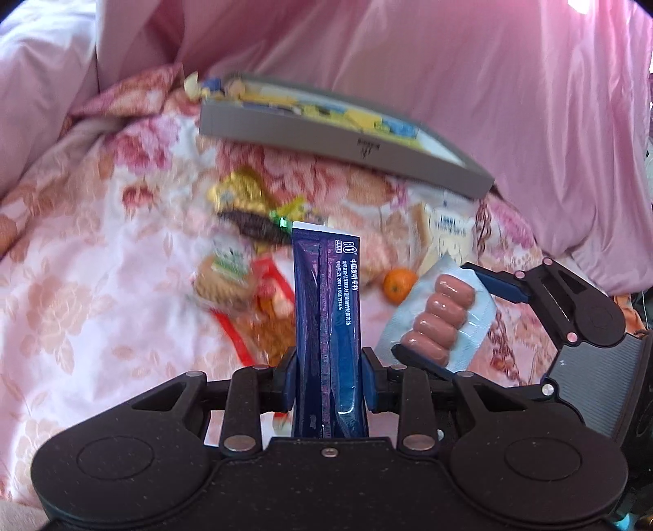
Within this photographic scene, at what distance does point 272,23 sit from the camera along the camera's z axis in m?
0.400

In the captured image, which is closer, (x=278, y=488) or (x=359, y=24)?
(x=278, y=488)

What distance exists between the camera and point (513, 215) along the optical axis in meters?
0.388

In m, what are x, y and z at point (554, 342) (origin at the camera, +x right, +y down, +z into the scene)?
(0.141, 0.038, 0.150)

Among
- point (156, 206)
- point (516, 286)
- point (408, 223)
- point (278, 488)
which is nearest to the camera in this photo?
point (278, 488)

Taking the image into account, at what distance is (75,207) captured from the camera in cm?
22.8

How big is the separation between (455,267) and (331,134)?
0.545 feet

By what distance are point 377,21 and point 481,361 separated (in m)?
0.501

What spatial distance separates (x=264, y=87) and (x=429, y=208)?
1.096 ft

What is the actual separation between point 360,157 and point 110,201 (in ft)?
0.862

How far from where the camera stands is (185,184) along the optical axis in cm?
28.6

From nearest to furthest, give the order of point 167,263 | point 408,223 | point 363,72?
1. point 167,263
2. point 408,223
3. point 363,72

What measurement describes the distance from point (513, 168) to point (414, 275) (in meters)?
0.457

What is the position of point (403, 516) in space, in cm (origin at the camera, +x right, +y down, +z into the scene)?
(1.3, 4.1, 4.1)

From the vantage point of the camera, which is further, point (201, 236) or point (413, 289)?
point (201, 236)

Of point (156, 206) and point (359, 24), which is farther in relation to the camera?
point (359, 24)

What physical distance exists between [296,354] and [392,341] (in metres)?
0.089

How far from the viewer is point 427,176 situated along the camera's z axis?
0.313 m

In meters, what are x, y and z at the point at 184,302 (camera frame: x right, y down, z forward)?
(-0.110, 0.016, 0.212)

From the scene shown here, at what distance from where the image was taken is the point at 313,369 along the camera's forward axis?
12.7 cm

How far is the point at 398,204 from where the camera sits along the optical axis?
0.334 m

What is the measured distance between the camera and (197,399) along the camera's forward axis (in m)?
0.079

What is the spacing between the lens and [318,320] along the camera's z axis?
13.7cm
